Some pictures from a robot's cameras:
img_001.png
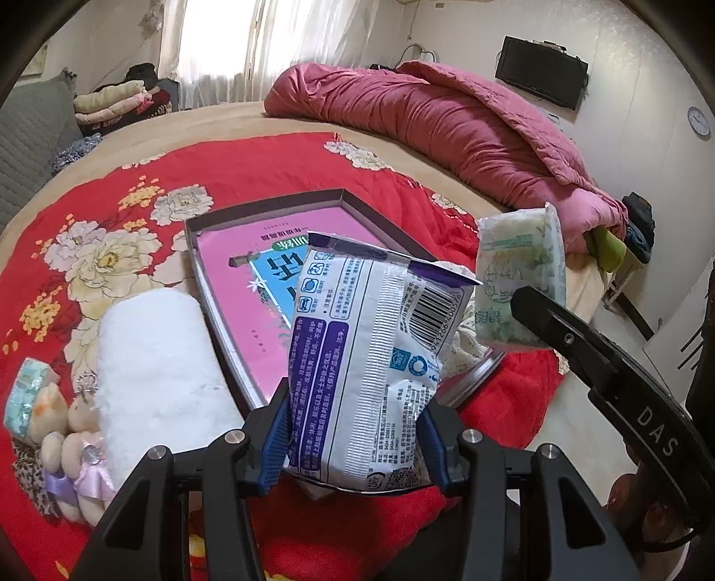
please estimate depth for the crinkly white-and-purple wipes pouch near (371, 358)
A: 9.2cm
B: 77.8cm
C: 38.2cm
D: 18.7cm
A
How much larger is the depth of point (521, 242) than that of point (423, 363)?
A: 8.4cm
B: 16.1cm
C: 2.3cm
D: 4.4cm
C
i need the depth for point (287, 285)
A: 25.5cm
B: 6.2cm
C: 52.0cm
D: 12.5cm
A
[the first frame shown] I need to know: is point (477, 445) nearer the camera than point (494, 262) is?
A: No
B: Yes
B
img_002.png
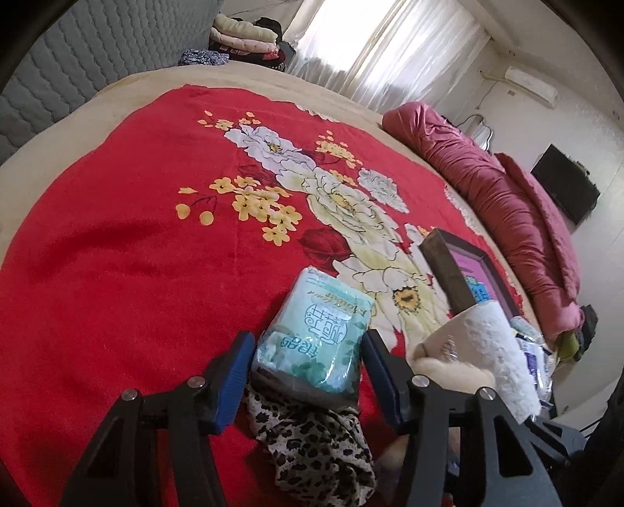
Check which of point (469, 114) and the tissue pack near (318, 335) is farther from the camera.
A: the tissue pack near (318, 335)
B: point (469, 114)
B
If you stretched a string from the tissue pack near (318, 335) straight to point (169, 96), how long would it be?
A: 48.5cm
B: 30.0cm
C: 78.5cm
A
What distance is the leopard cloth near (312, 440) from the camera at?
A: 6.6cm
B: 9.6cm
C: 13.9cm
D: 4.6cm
B
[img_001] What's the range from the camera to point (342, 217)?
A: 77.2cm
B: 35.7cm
B
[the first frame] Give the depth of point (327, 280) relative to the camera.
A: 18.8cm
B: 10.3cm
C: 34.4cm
B
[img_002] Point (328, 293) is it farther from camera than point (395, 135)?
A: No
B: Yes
A
